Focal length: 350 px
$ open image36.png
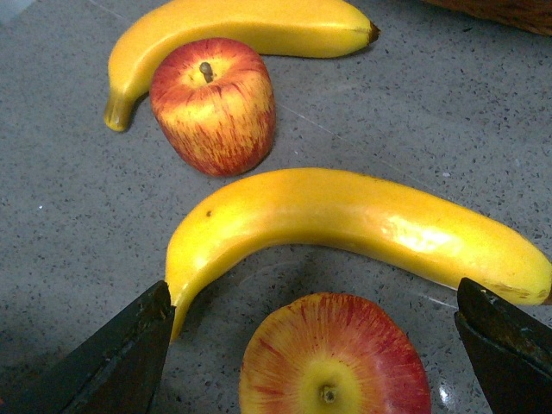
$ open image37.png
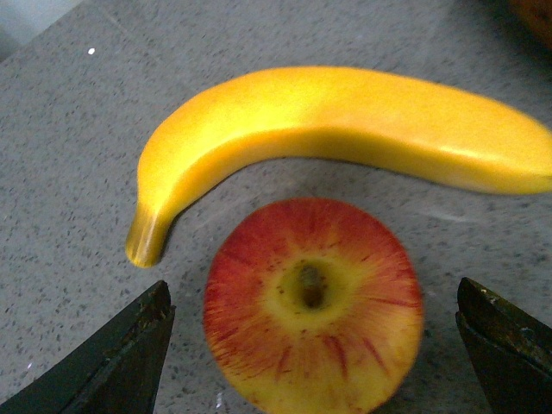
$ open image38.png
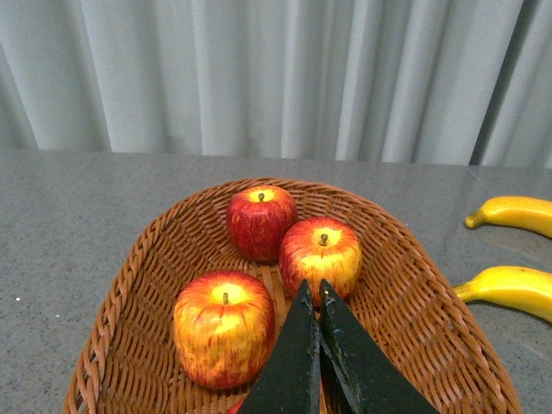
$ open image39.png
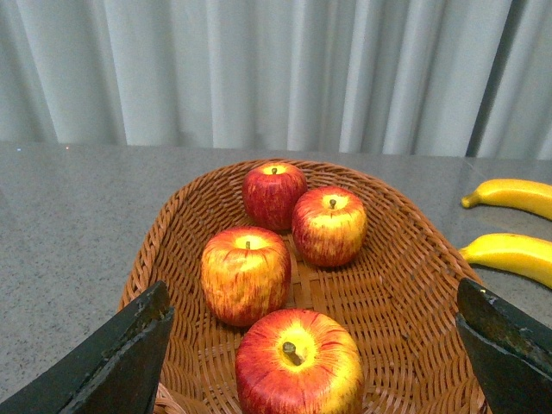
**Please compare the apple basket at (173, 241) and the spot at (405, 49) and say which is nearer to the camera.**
the apple basket at (173, 241)

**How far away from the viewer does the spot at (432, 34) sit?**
557 mm

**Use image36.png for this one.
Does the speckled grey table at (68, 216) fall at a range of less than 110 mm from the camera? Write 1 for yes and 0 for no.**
0

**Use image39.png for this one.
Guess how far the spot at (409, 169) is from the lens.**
589 mm

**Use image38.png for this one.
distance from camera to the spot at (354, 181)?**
550 mm

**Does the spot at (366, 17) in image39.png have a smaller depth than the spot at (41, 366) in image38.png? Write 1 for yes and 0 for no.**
0

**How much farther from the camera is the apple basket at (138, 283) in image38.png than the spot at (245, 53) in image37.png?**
46 mm

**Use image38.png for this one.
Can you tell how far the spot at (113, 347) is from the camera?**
210 mm

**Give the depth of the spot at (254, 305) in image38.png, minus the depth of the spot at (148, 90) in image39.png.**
-392 mm

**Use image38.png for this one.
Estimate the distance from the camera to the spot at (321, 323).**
82 mm

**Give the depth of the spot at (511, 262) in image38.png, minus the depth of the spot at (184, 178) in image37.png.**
223 mm

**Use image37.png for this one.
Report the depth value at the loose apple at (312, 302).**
96 mm

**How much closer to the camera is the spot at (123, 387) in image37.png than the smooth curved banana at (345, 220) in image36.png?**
90 mm

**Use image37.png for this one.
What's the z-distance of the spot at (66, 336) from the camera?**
164 mm

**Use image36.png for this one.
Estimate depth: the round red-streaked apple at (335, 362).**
114 mm

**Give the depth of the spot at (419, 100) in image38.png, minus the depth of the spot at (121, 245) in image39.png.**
190 mm

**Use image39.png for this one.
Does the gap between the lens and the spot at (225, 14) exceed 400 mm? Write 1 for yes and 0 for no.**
1

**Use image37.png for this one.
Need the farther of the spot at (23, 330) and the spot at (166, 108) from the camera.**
the spot at (166, 108)

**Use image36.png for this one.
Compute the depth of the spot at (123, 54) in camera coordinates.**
242 mm

